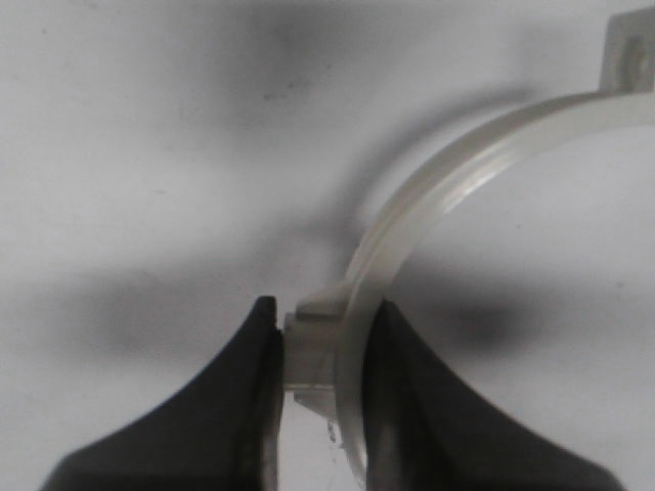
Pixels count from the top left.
Prompt: Depth to the surface at (x=187, y=146), please. Measure in metres.
Response: 0.134 m, roughly.

Prompt: Estimate depth: the surface at (x=254, y=460). Measure in metres.
Response: About 0.073 m.

Prompt: does the surface at (x=572, y=174) sit further than 0.07 m away from the lens
Response: Yep.

Prompt: Could you estimate how far the surface at (x=318, y=234) is from the camera (metres)?
Response: The surface at (x=318, y=234) sits about 0.143 m away.

Prompt: Could you work out the distance between the surface at (x=187, y=146) and the surface at (x=572, y=174) (metres)?
Response: Around 0.110 m.

Prompt: depth of the surface at (x=281, y=126)
Measure in metres.
Response: Roughly 0.135 m.

